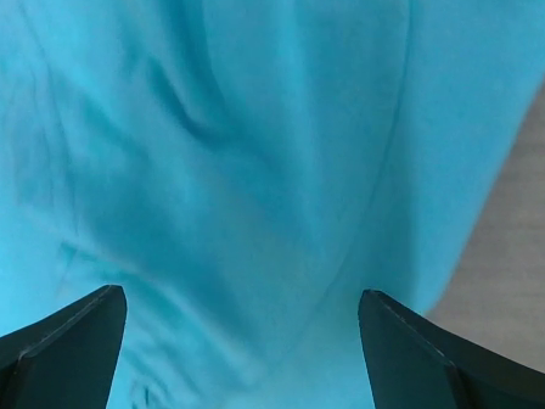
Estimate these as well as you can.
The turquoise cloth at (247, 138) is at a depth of one hundred sixty-three millimetres.
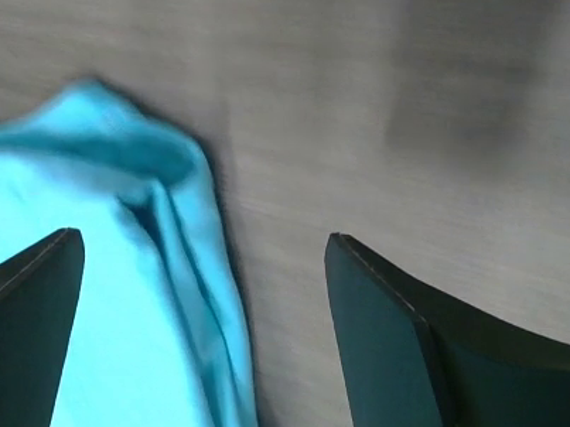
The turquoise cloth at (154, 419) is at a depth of two hundred fifty-two millimetres.
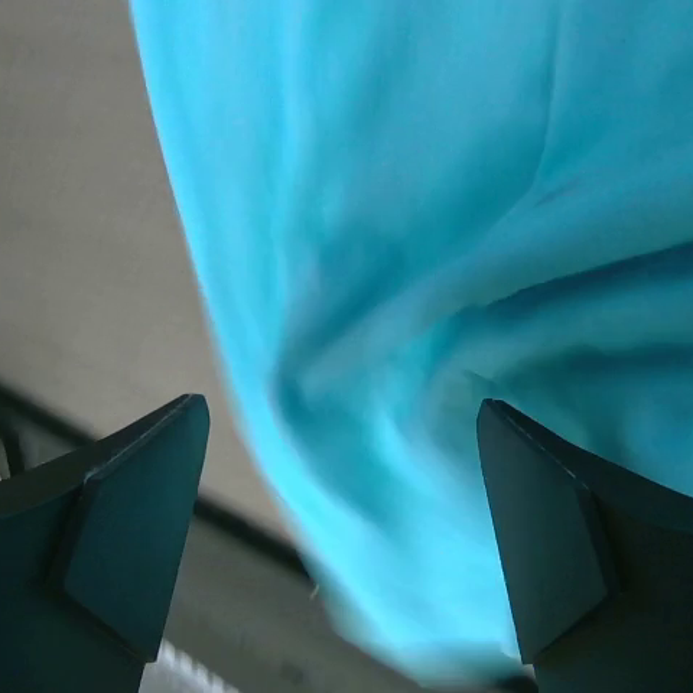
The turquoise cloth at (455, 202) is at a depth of one hundred forty-two millimetres.
